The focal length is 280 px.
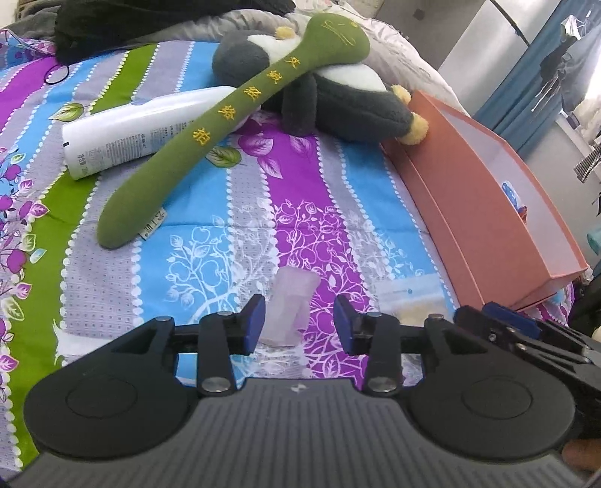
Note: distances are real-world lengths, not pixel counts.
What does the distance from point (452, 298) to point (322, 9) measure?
107.6cm

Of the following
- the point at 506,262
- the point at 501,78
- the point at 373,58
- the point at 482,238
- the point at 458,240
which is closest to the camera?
the point at 506,262

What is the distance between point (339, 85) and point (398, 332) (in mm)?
329

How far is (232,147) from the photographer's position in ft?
0.992

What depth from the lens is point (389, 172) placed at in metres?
0.401

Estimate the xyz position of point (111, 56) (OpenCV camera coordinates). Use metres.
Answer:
(-0.315, -0.301, 0.317)

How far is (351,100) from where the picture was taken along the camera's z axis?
324 mm

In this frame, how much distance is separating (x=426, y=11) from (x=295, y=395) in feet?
8.163

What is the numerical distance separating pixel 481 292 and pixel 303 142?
11.40 inches

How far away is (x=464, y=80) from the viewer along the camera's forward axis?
1.660 m

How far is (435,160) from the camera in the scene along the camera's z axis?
344 mm

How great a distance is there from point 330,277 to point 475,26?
2124 millimetres

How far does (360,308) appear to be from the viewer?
23.9 cm

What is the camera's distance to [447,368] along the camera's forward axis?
6.1cm

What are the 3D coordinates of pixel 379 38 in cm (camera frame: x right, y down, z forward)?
(31.5, -77.9, 87.4)

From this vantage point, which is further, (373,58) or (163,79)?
(373,58)

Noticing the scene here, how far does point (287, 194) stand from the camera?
29.3 cm

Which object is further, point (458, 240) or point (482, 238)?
point (458, 240)

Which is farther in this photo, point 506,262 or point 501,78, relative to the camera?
point 501,78

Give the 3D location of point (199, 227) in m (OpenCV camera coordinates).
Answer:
(-0.086, -0.007, 0.231)

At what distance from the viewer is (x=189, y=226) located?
22.8cm

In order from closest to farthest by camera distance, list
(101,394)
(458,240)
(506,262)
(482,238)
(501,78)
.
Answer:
1. (101,394)
2. (506,262)
3. (482,238)
4. (458,240)
5. (501,78)

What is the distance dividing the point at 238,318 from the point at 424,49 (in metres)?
2.297
